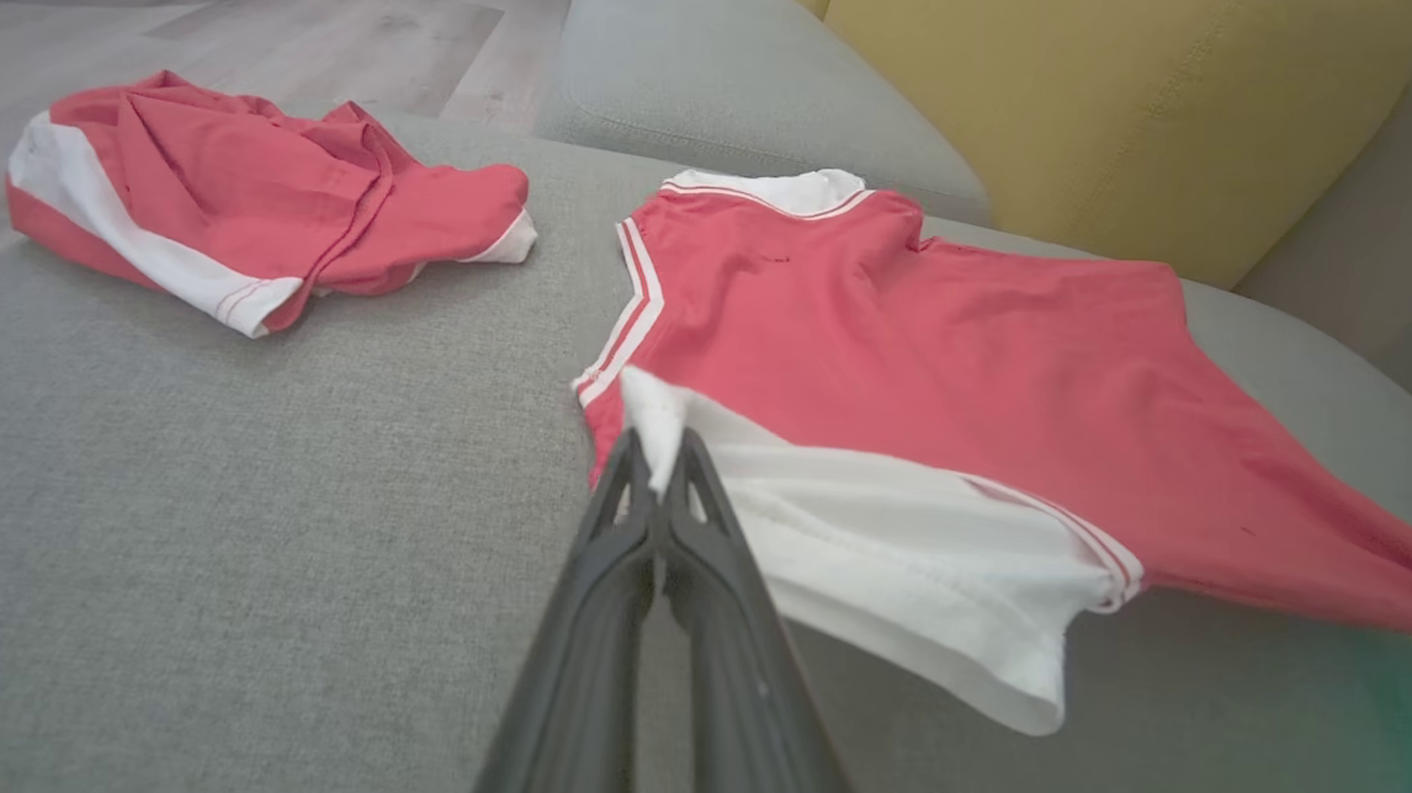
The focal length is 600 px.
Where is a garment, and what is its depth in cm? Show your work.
Position in the image: (238, 205)
Opposite edges: (7, 169), (523, 258)
Span in pixels = sqrt((523 - 7)**2 + (258 - 169)**2) = 524 px
Physical span ~ 24.4 cm
Distance from the camera = focal length * physical span / span in pixels = 600 * 24.4 / 524 = 27.9 cm
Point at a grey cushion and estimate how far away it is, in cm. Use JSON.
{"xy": [221, 531], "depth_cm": 19.2}
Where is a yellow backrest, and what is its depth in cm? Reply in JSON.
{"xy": [1157, 67], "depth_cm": 59.8}
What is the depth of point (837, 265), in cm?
34.8
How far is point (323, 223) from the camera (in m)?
0.279
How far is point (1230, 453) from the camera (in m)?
0.301
